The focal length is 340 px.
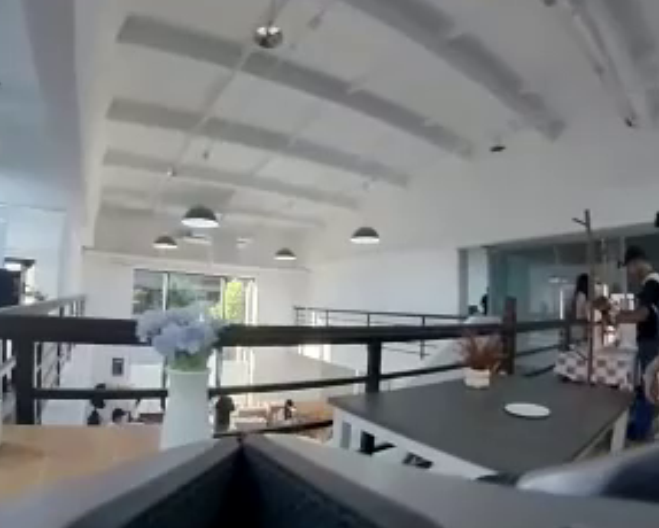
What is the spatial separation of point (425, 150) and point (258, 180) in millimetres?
3051

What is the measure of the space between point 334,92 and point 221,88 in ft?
4.745

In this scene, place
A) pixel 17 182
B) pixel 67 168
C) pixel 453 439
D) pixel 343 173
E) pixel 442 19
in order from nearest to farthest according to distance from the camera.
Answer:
pixel 453 439 → pixel 67 168 → pixel 442 19 → pixel 17 182 → pixel 343 173

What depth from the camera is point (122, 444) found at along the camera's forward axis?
0.655 meters

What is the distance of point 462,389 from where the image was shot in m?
1.590

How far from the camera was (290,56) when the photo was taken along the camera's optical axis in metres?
3.535

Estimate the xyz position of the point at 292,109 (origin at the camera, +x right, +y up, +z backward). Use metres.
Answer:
(-0.450, 2.189, -4.650)

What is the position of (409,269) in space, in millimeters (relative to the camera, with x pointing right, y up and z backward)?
(1445, -102, -6362)

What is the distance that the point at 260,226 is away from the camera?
6.770 metres

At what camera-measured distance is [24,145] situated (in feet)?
12.584

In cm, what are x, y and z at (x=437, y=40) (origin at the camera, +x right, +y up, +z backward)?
(114.5, 215.7, -312.2)

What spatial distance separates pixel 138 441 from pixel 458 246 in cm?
585.3

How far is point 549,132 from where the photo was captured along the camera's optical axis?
188.60 inches

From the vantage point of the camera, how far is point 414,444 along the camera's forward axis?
98.0 centimetres

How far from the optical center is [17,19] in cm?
207.9

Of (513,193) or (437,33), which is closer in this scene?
(437,33)

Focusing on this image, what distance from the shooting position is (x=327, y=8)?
251.4 cm

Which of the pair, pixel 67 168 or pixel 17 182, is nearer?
pixel 67 168

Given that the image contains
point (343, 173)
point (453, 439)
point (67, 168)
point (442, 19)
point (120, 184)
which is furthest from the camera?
point (343, 173)

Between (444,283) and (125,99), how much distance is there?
5762mm

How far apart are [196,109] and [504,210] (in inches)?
195.13

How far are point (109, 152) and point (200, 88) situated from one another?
2337mm

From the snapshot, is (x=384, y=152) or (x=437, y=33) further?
(x=384, y=152)
